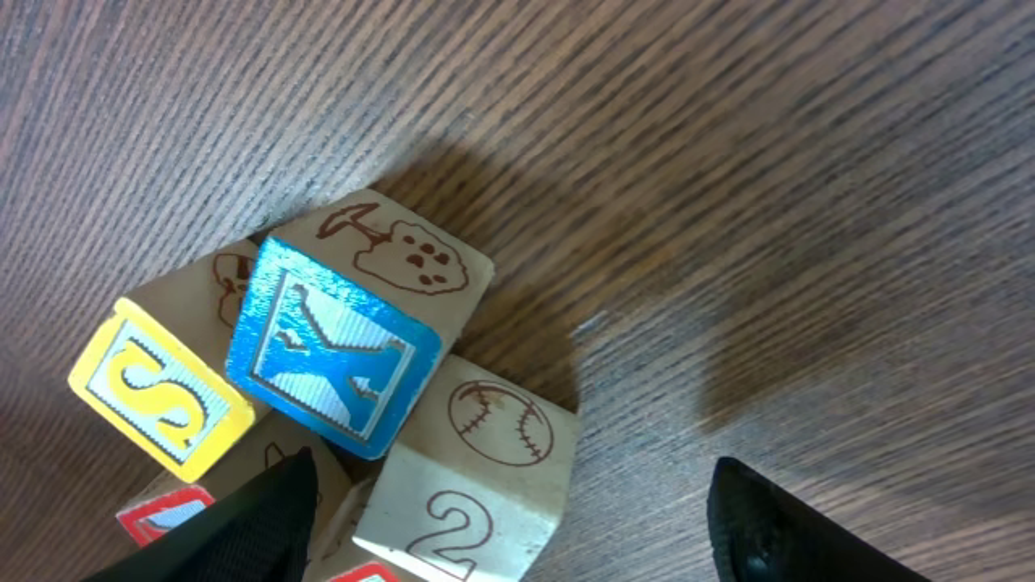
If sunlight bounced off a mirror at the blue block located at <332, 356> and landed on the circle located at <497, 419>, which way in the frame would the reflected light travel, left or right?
right
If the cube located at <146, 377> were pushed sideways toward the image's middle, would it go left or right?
right
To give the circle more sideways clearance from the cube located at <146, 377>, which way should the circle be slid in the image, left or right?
right
